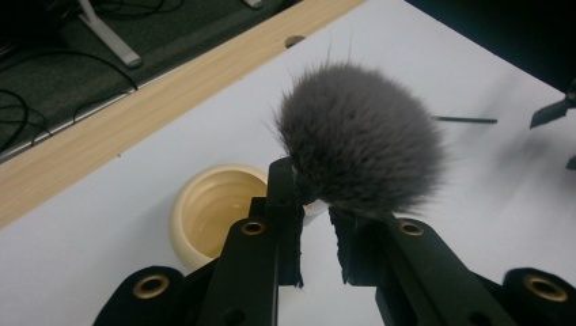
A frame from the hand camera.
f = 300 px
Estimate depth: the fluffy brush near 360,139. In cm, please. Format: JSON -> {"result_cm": 6.8}
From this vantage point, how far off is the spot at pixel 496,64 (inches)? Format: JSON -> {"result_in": 20.6}
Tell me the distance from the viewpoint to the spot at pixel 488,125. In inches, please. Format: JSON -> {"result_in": 17.8}
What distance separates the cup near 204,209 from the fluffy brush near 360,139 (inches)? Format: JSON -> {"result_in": 9.1}
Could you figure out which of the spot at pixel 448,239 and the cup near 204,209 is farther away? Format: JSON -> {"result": "spot at pixel 448,239"}
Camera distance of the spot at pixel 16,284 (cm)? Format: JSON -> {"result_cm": 28.9}
